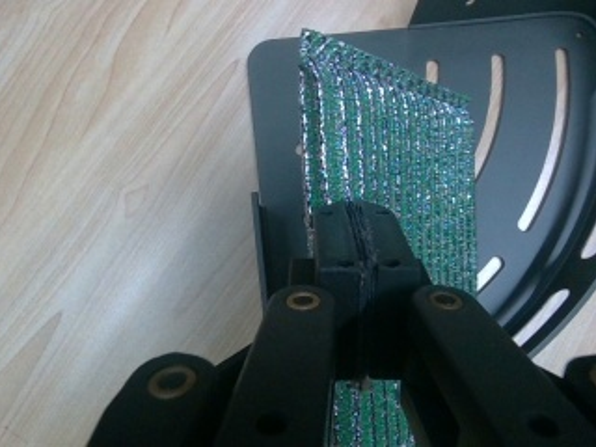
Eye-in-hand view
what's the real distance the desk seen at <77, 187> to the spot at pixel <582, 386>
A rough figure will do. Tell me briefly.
Straight line: 248 mm.
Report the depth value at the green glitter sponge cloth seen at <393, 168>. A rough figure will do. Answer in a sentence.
That's 153 mm.
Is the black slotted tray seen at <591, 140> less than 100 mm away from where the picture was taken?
No.
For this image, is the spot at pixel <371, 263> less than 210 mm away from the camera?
Yes.
